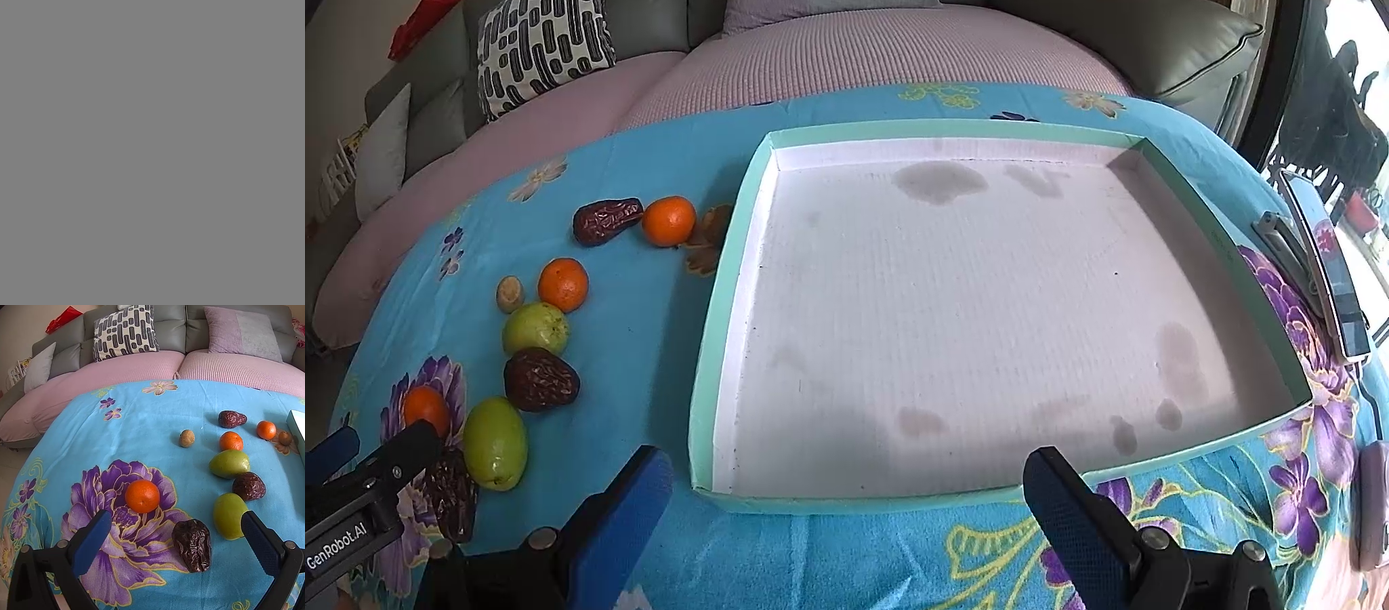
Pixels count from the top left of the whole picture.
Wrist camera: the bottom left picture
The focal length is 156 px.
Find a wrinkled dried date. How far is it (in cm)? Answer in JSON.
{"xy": [193, 545], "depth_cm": 12.9}
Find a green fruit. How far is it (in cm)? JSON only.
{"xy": [229, 516], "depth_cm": 13.9}
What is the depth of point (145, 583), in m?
0.123
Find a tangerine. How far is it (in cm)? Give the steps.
Position in the image: (142, 496)
Endpoints: (124, 496), (160, 496)
Span in pixels = 160 - 124 = 36 px
Physical span: about 3.9 cm
Distance = focal length * physical span / span in pixels = 156 * 3.9 / 36 = 16.9 cm
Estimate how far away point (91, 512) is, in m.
0.174
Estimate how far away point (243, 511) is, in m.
0.140
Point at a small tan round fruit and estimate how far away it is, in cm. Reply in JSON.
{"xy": [187, 438], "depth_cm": 22.5}
